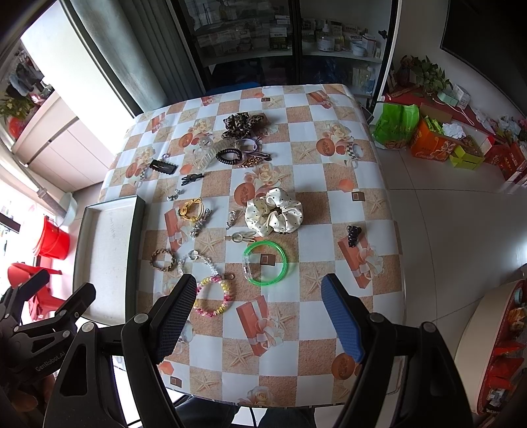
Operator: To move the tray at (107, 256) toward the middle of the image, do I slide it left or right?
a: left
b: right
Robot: b: right
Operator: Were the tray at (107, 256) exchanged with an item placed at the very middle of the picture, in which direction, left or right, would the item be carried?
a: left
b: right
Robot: a: left
